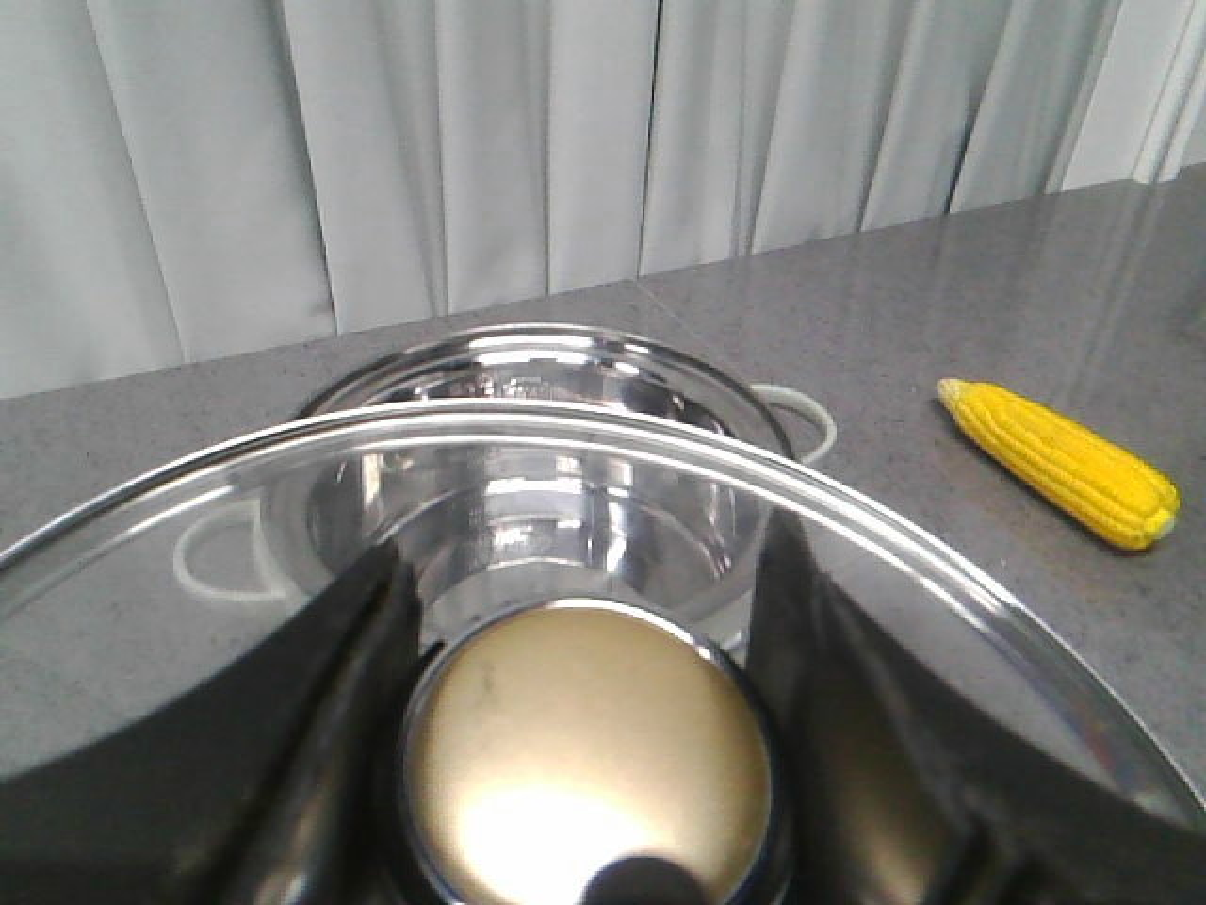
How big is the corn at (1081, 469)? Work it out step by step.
True span ≈ 17.3 cm
Endpoints: (952, 379), (1168, 531)
Span in pixels = √((1168 - 952)² + (531 - 379)²) = 264 px
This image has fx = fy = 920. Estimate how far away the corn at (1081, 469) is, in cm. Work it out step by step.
Distance from the camera = focal length · true span / span in pixels = 920 · 17.3 / 264 = 60.3 cm
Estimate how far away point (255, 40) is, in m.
0.613
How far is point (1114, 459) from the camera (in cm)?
56.9
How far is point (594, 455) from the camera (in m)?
0.202
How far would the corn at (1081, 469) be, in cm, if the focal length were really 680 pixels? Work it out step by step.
Distance from the camera = focal length · true span / span in pixels = 680 · 17.3 / 264 = 44.6 cm
